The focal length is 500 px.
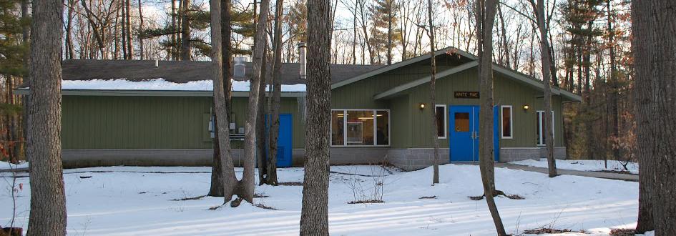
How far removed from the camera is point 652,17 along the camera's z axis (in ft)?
15.8

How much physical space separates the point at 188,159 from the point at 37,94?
1136 centimetres

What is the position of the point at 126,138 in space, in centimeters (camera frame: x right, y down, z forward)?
(-694, 67, 1650)

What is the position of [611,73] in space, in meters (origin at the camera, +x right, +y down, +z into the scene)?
(13.78, -2.25, 25.31)

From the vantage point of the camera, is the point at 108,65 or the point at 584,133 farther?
the point at 584,133

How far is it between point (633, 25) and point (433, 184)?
720cm

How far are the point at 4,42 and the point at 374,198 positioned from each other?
1138 cm

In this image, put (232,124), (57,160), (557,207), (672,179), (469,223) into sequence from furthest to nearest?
(232,124), (557,207), (469,223), (57,160), (672,179)

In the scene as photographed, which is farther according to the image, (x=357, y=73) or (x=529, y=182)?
(x=357, y=73)

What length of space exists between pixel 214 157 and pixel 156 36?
588 inches

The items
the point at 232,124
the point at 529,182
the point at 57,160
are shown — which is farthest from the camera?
the point at 232,124

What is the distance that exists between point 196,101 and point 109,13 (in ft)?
46.8

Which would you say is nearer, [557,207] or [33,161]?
[33,161]

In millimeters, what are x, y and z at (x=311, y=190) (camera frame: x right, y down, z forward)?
(-260, 714, 4934)

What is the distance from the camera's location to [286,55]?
106ft

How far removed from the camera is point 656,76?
4.76 m

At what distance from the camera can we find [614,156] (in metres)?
26.8

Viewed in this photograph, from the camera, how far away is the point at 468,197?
11.1 m

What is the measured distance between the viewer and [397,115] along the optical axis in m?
16.9

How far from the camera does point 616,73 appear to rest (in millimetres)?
23109

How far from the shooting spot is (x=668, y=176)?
4840mm

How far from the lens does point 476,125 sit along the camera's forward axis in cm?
1617

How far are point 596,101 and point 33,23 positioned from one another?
28009 mm
